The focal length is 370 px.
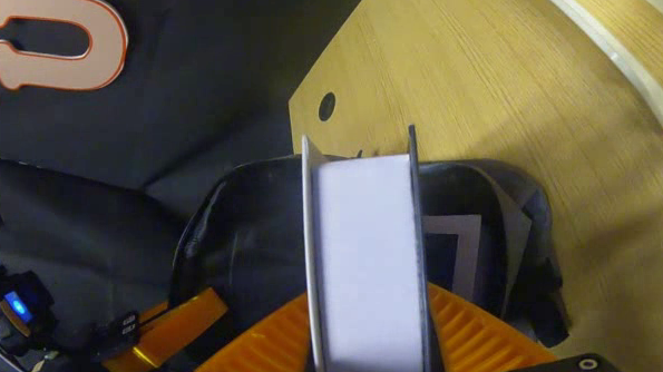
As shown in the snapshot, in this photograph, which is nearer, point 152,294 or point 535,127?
point 535,127

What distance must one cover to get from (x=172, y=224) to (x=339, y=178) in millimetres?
959

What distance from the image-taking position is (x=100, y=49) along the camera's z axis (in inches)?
20.36

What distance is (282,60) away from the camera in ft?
2.252

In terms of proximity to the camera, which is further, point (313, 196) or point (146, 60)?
point (146, 60)

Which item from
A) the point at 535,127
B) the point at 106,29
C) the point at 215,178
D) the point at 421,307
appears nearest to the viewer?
the point at 421,307

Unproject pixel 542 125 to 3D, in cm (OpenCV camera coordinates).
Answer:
(18.2, -5.5, 26.6)

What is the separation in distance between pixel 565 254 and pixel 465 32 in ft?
0.965

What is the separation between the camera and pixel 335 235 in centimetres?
12.0

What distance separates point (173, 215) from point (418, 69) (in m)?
0.843

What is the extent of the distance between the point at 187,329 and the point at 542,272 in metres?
0.306

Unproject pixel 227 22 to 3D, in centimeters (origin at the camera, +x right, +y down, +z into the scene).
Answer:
(-19.2, -32.2, 55.5)

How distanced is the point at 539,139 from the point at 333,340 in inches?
10.23

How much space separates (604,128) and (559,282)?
14.1cm

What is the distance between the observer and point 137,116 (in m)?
0.727

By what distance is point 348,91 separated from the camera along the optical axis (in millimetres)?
583

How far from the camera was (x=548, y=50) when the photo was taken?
0.258 m

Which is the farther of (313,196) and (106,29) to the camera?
(106,29)

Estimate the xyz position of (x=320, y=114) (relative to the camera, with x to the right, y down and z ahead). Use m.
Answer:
(-0.022, -0.155, 0.669)

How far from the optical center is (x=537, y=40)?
268 millimetres

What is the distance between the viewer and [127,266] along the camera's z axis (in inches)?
31.40

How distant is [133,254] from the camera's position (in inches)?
32.58

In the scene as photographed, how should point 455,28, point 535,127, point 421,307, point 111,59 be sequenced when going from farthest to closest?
point 111,59 > point 455,28 > point 535,127 > point 421,307
